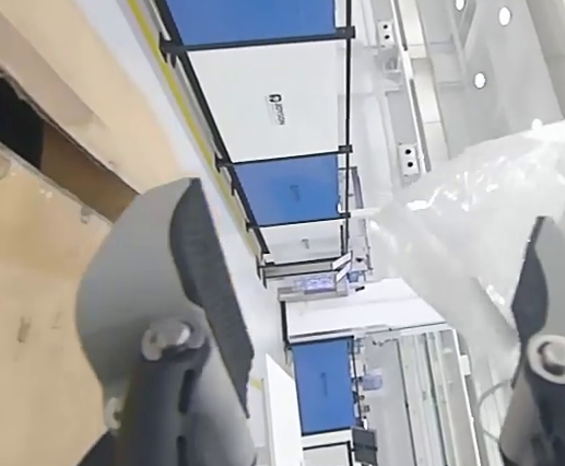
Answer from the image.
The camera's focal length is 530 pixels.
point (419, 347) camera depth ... 276.7 in.
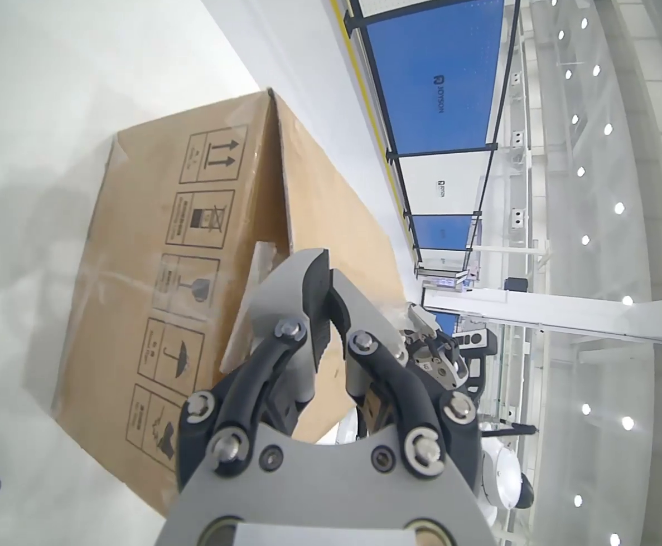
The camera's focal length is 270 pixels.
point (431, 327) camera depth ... 14.7 in.
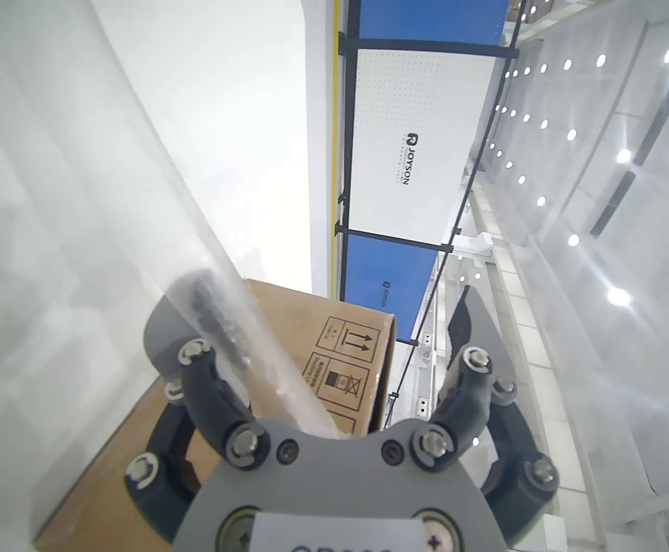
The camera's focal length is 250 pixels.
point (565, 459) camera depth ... 148.6 in.
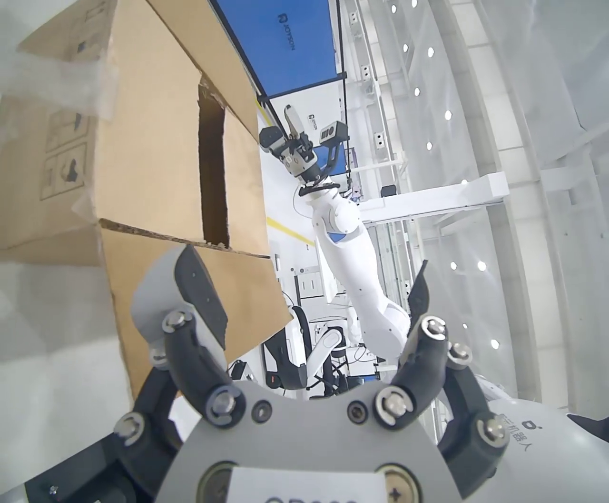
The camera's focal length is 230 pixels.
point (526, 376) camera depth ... 184.4 in.
